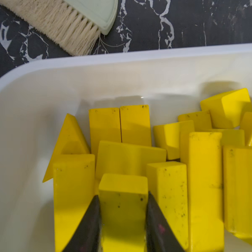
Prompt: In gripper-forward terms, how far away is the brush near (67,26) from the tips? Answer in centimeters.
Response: 10.8 centimeters.

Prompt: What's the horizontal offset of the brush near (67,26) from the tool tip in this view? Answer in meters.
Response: Left: 0.057 meters.

